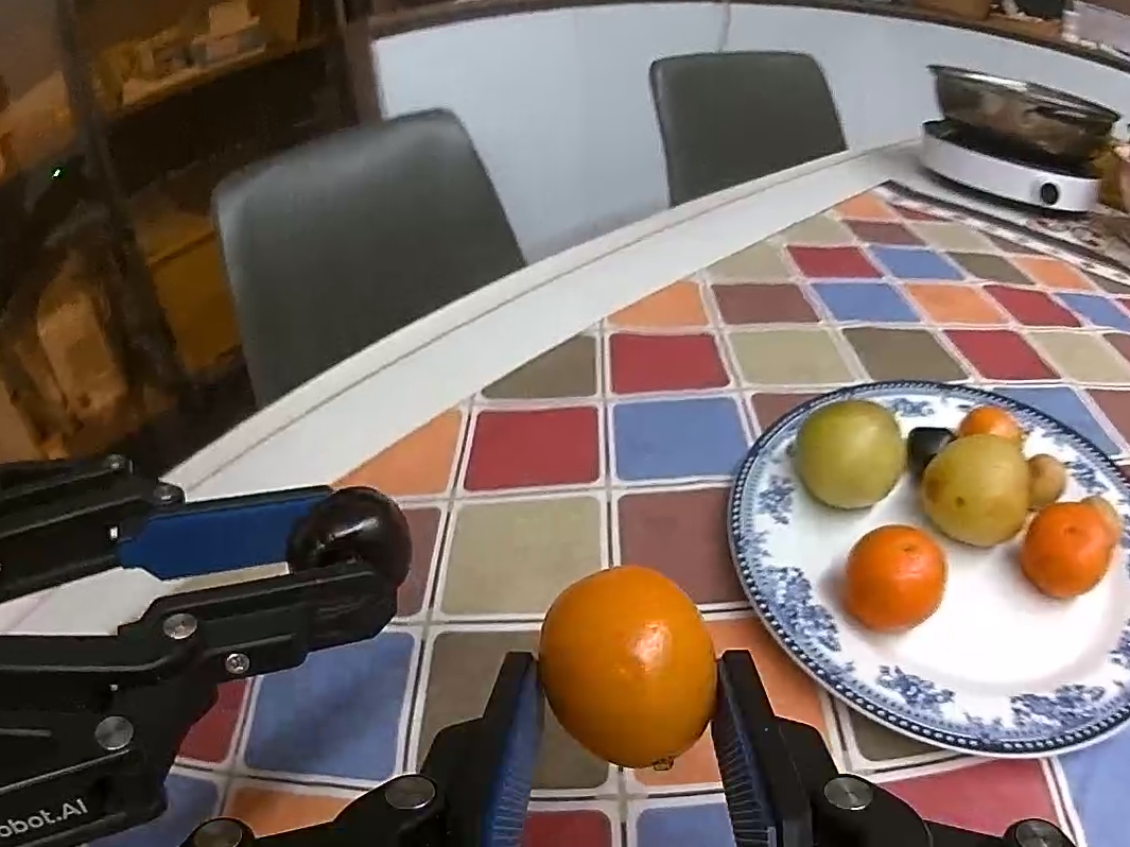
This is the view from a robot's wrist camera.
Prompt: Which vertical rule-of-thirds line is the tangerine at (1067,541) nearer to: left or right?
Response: right

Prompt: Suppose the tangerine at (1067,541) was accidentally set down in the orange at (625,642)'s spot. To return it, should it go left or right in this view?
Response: right

